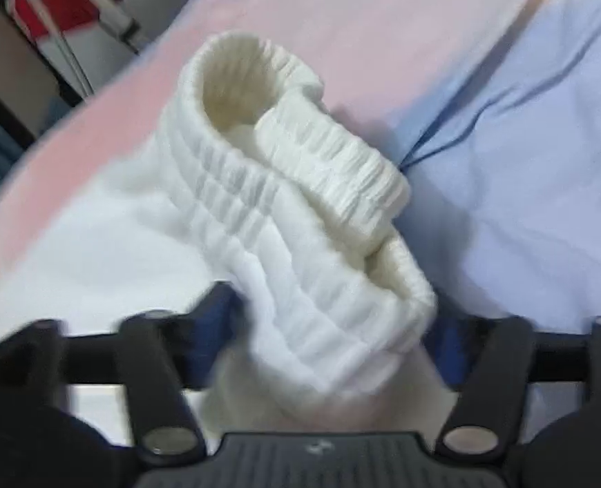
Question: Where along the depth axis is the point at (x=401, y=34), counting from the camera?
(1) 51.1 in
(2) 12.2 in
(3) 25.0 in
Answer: (2) 12.2 in

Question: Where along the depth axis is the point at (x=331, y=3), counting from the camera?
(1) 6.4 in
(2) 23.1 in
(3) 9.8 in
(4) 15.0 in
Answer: (4) 15.0 in

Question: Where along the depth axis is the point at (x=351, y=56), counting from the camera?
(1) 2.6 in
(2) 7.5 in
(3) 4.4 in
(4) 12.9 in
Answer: (4) 12.9 in

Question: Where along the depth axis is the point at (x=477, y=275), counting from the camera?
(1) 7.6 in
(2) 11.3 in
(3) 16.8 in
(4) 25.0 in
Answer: (1) 7.6 in

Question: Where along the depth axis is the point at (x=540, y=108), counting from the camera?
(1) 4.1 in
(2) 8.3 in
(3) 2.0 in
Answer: (2) 8.3 in

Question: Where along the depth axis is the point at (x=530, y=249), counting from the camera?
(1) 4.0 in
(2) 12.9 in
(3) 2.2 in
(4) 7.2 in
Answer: (4) 7.2 in

